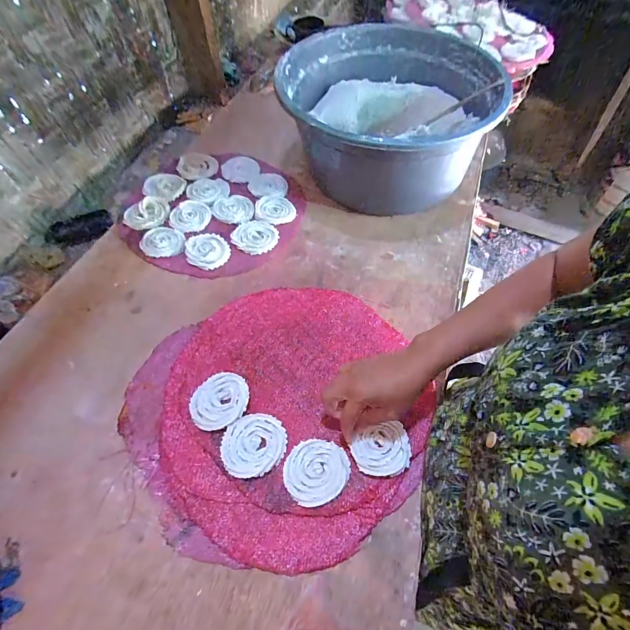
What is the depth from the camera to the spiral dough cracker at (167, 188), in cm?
69.1
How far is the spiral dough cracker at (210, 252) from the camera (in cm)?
60.7
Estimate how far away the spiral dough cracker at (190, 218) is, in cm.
65.3
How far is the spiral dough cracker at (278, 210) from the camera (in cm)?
67.4
